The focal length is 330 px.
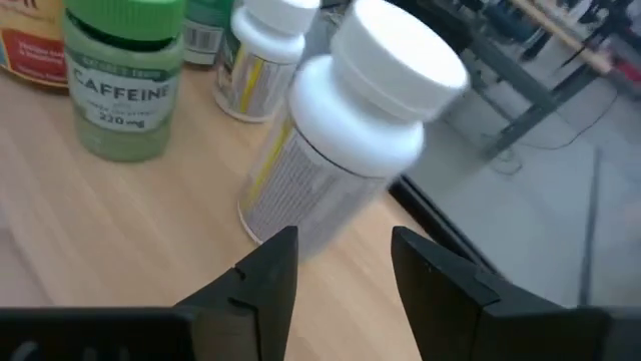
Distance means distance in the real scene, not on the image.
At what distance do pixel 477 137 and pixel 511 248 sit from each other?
96.7 centimetres

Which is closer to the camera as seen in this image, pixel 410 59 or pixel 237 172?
pixel 410 59

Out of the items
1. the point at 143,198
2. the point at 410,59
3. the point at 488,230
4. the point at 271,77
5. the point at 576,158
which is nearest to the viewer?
the point at 410,59

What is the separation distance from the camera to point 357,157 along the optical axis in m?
0.128

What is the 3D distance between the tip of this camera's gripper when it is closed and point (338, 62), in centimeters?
6.5

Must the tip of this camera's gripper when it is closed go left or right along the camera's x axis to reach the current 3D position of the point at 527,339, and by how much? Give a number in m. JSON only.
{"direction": "right", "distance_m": 0.021}

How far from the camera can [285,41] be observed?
7.97 inches

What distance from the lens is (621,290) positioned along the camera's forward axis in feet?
6.927

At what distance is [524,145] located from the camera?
278.4 cm

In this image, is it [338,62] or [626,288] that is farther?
[626,288]

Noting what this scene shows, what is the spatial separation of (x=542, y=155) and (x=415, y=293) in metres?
3.358

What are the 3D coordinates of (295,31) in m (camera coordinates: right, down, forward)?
(-0.014, -0.092, 0.198)

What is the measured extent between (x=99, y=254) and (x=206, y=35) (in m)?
0.161

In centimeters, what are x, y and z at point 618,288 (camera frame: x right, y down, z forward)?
(197.3, 69.8, 211.5)

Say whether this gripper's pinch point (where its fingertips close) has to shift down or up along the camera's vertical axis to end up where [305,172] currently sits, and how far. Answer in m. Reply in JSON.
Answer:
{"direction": "up", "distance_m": 0.022}

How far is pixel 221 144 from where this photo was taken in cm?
22.4

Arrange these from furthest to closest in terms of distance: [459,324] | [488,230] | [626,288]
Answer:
[626,288], [488,230], [459,324]

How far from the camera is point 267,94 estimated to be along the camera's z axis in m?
0.228

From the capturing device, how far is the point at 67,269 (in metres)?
0.145

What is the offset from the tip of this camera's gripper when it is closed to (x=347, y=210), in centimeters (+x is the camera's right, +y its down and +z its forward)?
(0.3, -0.5, 4.6)

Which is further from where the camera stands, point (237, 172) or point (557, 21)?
point (557, 21)

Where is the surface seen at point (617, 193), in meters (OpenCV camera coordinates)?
(2.812, 0.105, 3.021)

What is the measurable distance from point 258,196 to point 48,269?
98 millimetres

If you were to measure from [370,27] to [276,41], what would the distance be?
0.348 feet

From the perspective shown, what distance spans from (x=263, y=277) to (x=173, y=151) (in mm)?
160

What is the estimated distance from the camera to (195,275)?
168 millimetres

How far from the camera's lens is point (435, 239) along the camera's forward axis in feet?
1.051
